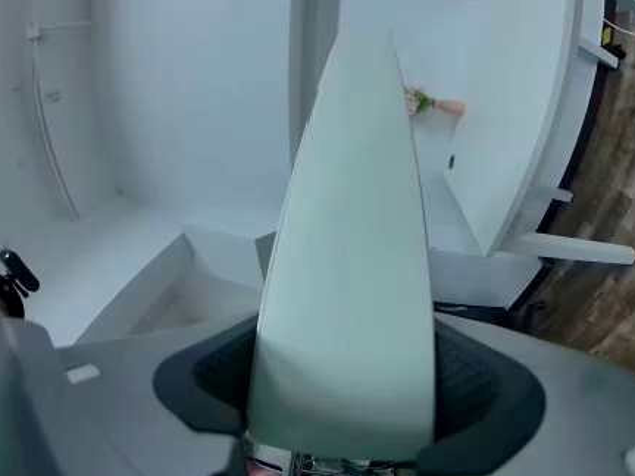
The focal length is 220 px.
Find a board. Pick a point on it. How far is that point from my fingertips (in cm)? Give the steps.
Where the fingertips would meet: at (335, 311), depth ≈ 10.7 cm
Board: at (347, 232), depth ≈ 10.8 cm
Ahead = object depth − fingertip depth = 10.8 − 10.7 = 0.1 cm
Right of the fingertips ≈ 0.6 cm
Down from the fingertips ≈ -4.0 cm
Straight-line distance = √(ahead² + right² + down²) = √(0.1² + 0.6² + (-4.0)²) = 4.0 cm
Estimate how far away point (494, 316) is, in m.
1.20
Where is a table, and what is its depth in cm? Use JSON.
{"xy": [526, 100], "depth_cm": 40.6}
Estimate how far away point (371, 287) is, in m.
0.10
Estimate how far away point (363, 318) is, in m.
0.09
